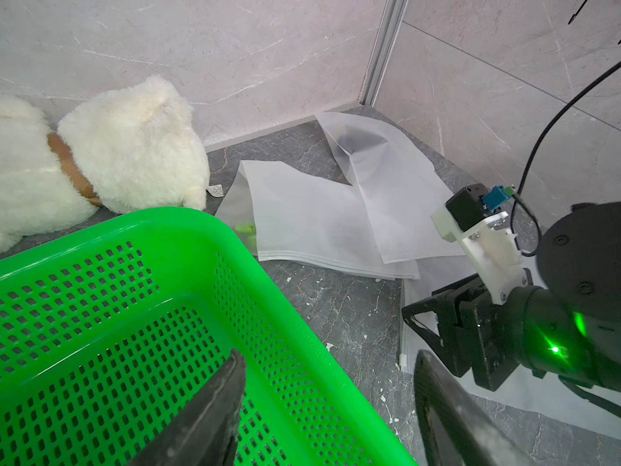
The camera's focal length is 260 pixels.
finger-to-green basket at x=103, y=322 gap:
261 millimetres
